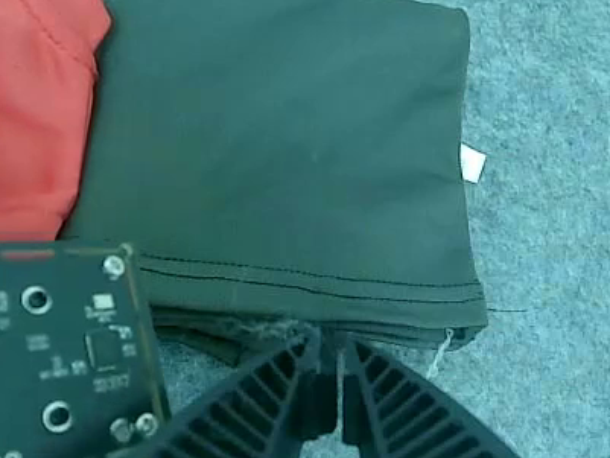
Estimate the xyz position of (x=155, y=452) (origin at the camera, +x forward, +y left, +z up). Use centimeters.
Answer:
(9.5, 2.0, -3.0)

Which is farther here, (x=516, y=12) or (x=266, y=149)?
(x=516, y=12)

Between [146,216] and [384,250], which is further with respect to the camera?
[384,250]

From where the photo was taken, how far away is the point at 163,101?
250mm

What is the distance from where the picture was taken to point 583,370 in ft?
1.022

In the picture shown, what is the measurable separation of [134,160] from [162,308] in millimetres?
52

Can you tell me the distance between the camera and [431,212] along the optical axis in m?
0.272

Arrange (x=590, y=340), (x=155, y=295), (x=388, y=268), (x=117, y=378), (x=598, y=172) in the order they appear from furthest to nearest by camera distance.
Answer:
(x=598, y=172)
(x=590, y=340)
(x=388, y=268)
(x=155, y=295)
(x=117, y=378)

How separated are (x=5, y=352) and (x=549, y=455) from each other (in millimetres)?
244

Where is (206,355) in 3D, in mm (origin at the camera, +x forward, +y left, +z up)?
(245, 34, -44)

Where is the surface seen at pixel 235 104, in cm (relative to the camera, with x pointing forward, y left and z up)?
(26.2, 2.6, 4.7)

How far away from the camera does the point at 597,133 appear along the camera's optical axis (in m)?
0.378

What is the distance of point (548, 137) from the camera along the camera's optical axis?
0.360m

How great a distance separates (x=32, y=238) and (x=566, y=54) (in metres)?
0.314

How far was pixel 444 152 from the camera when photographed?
0.286 m

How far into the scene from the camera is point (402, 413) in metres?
0.106

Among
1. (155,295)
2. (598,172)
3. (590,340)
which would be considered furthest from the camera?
(598,172)

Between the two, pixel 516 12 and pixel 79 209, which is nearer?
pixel 79 209

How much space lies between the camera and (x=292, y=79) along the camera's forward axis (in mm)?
276

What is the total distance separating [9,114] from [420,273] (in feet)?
0.480

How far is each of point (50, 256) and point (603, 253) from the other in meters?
0.299

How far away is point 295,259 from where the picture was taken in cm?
24.2

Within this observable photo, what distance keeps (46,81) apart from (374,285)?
126mm
